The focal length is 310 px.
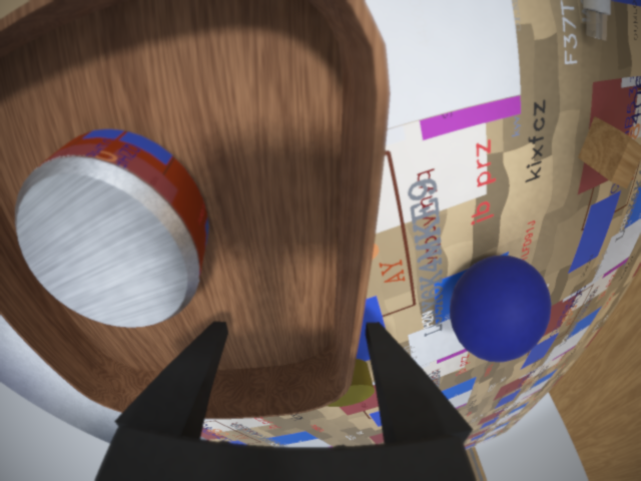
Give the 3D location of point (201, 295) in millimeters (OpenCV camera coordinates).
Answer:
(-66, 30, 160)

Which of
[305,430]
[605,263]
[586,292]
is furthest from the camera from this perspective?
[305,430]

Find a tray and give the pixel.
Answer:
[254,162]

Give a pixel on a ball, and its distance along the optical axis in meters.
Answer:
[500, 309], 0.138 meters

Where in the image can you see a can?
(114, 228)

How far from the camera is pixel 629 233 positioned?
0.21 metres

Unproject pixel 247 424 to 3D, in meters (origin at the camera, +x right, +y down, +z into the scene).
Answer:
(-0.086, 0.217, 0.309)

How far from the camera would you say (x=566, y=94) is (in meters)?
0.12

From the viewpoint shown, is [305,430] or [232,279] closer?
[232,279]

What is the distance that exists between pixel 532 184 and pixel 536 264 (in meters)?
0.09

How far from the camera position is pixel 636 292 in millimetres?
482

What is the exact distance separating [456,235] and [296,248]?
0.301 feet

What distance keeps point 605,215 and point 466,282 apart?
0.17 meters

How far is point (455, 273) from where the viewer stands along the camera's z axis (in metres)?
0.19

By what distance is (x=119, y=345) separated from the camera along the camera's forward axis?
0.18 metres

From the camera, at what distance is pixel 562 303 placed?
0.853 feet

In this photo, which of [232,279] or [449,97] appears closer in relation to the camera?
[449,97]

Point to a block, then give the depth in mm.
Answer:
(611,152), 116 mm

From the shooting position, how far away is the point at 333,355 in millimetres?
198

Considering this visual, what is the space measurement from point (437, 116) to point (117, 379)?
272 mm

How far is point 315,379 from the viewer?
0.20m
